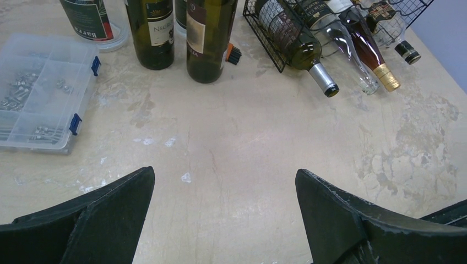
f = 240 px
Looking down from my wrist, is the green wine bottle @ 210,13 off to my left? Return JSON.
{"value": true}
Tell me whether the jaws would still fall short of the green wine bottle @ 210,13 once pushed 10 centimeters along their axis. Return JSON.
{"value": true}
